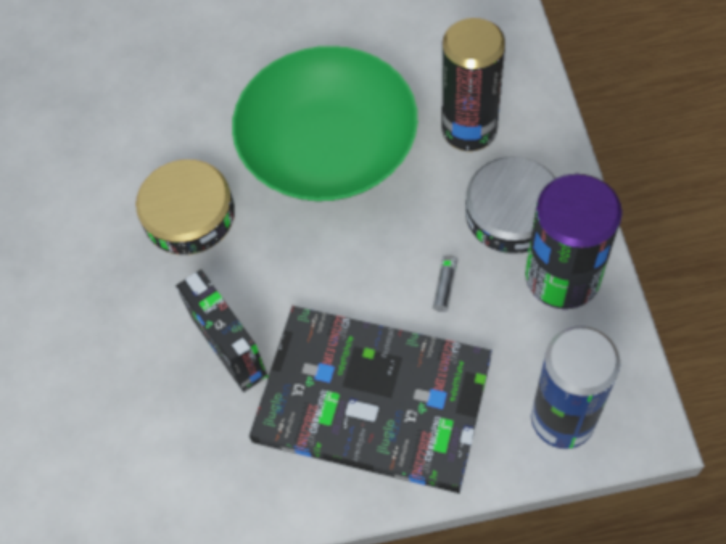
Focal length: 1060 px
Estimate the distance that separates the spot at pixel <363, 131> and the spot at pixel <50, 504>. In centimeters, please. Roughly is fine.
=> The distance is about 43 cm.
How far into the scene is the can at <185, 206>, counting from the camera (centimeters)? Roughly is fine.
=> Roughly 94 cm.
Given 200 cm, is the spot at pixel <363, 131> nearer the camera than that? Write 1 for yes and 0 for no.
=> 1
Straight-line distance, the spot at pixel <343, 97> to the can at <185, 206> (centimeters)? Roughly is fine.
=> Roughly 19 cm.
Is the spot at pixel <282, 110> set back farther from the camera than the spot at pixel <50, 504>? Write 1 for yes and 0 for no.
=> 1
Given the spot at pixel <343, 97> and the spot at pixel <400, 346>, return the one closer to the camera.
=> The spot at pixel <400, 346> is closer to the camera.
